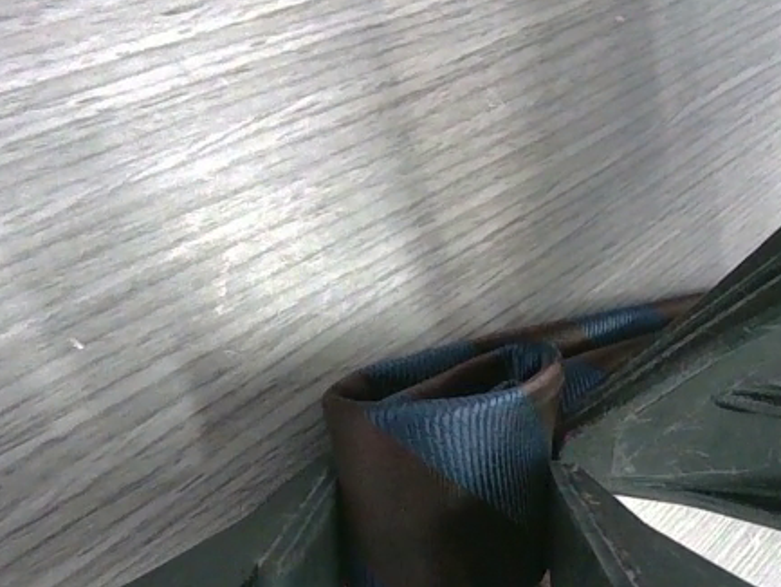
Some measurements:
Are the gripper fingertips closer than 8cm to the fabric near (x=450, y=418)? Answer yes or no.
Yes.
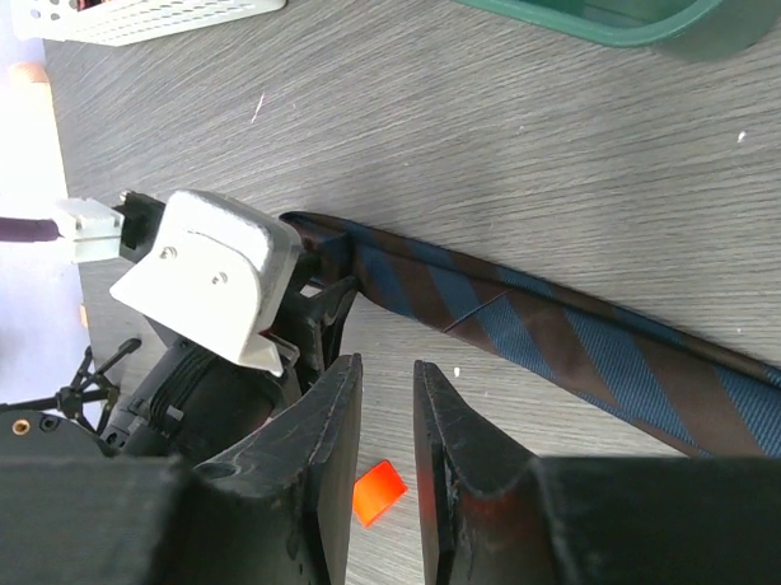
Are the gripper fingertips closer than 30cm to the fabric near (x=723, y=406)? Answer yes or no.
Yes.
